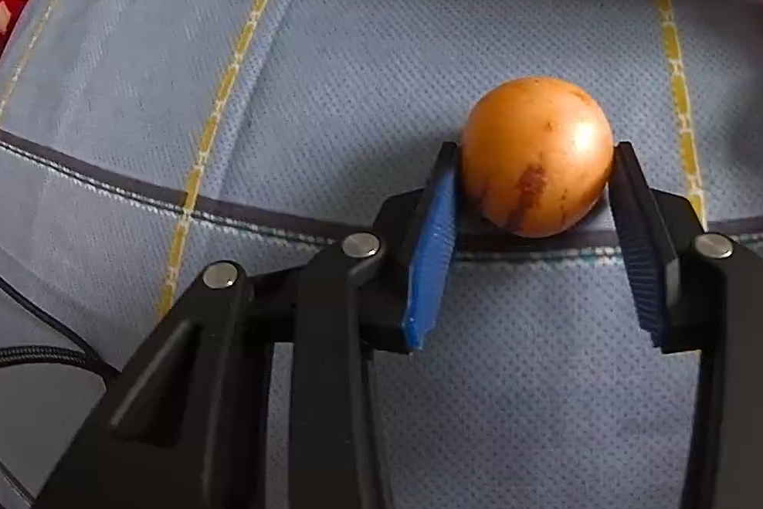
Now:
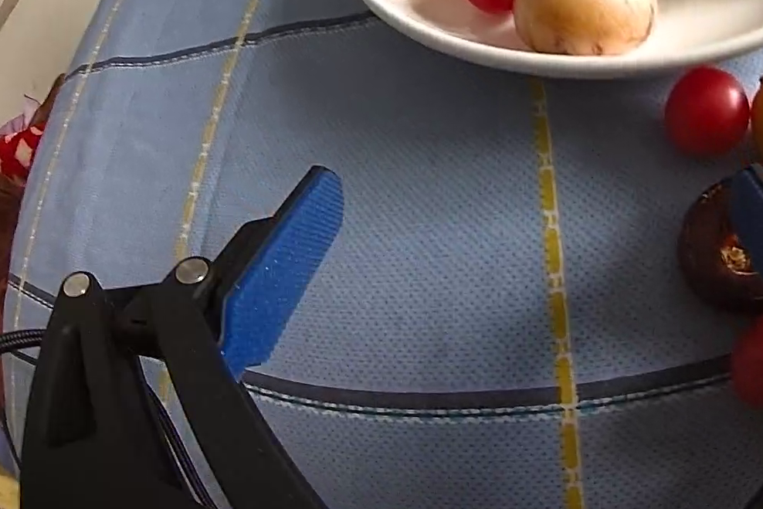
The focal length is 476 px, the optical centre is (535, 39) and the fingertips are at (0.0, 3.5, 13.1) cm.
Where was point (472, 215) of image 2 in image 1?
[601, 56]
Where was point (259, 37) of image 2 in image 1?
out of view
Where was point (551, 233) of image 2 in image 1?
[677, 79]
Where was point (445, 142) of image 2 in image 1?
out of view
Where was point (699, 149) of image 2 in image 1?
out of view
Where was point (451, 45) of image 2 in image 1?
out of view
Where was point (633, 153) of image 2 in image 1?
[741, 24]
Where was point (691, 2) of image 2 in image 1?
out of view
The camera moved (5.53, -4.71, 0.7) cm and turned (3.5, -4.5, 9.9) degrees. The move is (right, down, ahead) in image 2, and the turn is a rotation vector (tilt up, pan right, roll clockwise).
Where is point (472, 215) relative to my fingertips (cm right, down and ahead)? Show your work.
Same point in image 1: (601, 56)
Lens distortion: small
With the camera's turn undone = (601, 56) rotated by (-3.5, 4.5, -9.9) degrees = (644, 70)
Parallax in x = 644 - 472 = 172 px
Pixels from centre = 644 - 535 = 109 px
Depth = (focal length × move right - pixels from centre × move ahead) / parallax = (476 × 5.53 - 109 × 0.7) / 172 = (2632.28 - 76.3) / 172 = 2555.98 / 172 = 14.9 cm
Right of the camera ≈ -2.1 cm
Down from the camera ≈ 5.8 cm
Offset = (right, down, depth) - fingertips = (-2.1, 5.8, 14.9) - (0.0, 3.5, 13.1) = (-2.1, 2.3, 1.8) cm
Between the fingers? no
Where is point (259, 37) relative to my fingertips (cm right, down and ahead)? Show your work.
Same point in image 1: out of view, so can't triangulate
Depth by eye ≈ 22.1 cm
Right of the camera ≈ -14.6 cm
Down from the camera ≈ -0.1 cm
Offset = (right, down, depth) - fingertips = (-14.6, -0.1, 22.1) - (0.0, 3.5, 13.1) = (-14.6, -3.6, 9.0) cm
Between the fingers? no
